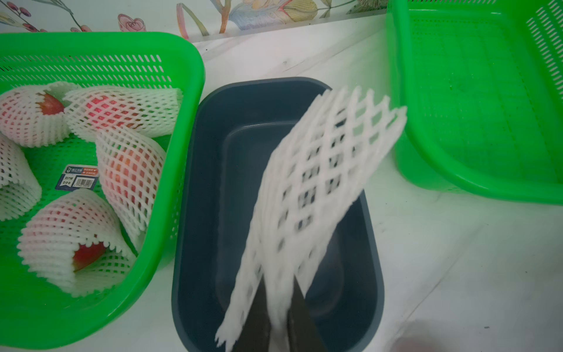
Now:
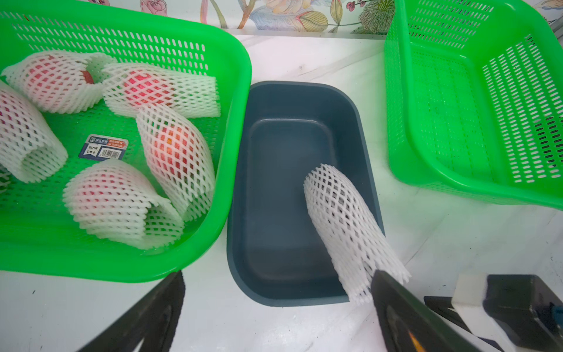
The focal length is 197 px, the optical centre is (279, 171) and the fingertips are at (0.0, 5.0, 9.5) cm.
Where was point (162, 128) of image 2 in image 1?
[114, 153]
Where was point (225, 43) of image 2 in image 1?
[177, 49]
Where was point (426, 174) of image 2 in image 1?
[439, 175]
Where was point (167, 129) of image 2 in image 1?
[118, 154]
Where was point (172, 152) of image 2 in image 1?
[122, 178]
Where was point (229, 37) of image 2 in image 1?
[181, 41]
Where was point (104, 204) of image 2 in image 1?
[40, 246]
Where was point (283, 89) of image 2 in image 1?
[252, 90]
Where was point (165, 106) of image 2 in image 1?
[125, 128]
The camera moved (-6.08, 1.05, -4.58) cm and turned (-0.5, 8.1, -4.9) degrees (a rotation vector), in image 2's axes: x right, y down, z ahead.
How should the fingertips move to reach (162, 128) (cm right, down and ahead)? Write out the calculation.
In image 1: (114, 153)
Lens distortion: small
With the camera's turn undone = (114, 153) rotated by (0.5, -8.1, 4.9) degrees = (62, 131)
Shift in x = 62 - 162 = -100 px
Pixels from centre = 62 - 279 = -217 px
Depth = (focal length × move right - pixels from centre × move ahead) / shift = (197 × (-6.08) - (-217) × (-4.58)) / (-100) = (-1197.76 - 993.86) / (-100) = -2191.62 / (-100) = 21.9 cm
Right of the camera ≈ -13.0 cm
Down from the camera ≈ -4.4 cm
From the fingertips = (right, down, depth) - fingertips = (-13.0, -4.4, 21.9) - (0.0, 5.0, 9.5) = (-13.0, -9.4, 12.4) cm
Between the fingers? no
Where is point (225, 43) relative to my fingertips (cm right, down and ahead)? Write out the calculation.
In image 1: (177, 49)
Lens distortion: small
With the camera's turn undone = (177, 49) rotated by (0.5, -8.1, 4.9) degrees = (150, 26)
Shift in x = 150 - 225 = -75 px
Pixels from centre = 150 - 279 = -129 px
Depth = (focal length × move right - pixels from centre × move ahead) / shift = (197 × (-6.08) - (-129) × (-4.58)) / (-75) = (-1197.76 - 590.82) / (-75) = -1788.58 / (-75) = 23.8 cm
Right of the camera ≈ -6.5 cm
Down from the camera ≈ -14.4 cm
From the fingertips = (right, down, depth) - fingertips = (-6.5, -14.4, 23.8) - (0.0, 5.0, 9.5) = (-6.5, -19.4, 14.3) cm
Between the fingers? no
